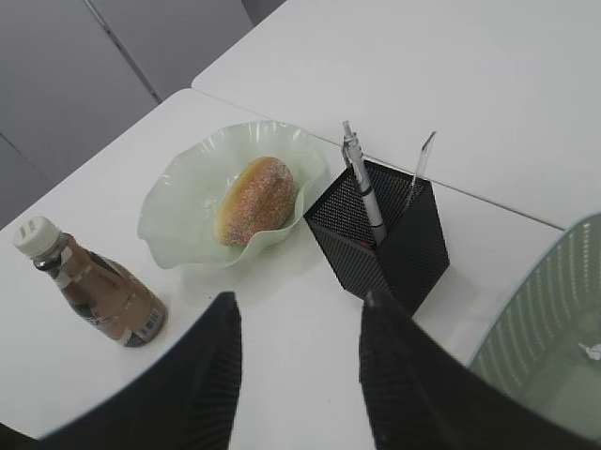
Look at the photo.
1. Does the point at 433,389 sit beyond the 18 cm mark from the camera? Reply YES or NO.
NO
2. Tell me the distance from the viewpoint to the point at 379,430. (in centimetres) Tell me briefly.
From where the picture was taken, the point at 379,430 is about 10.0 cm away.
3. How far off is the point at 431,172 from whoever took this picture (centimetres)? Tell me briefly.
The distance between the lens and the point at 431,172 is 48.9 cm.
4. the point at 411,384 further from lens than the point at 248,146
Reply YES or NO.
NO
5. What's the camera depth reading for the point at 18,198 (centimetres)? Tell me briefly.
The depth of the point at 18,198 is 125.9 cm.
